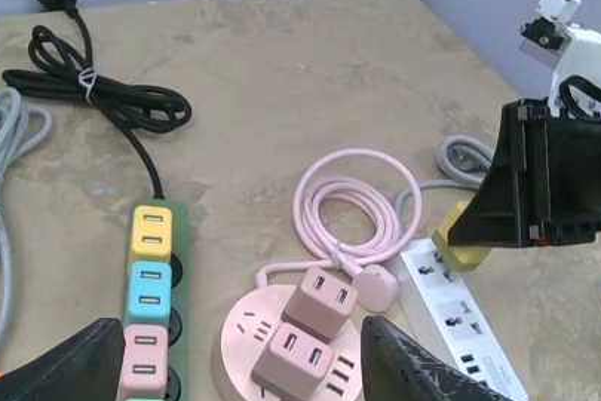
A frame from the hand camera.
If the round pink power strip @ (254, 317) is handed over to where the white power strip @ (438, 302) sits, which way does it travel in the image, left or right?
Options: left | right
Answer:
right
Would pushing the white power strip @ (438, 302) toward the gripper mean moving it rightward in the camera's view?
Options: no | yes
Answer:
no
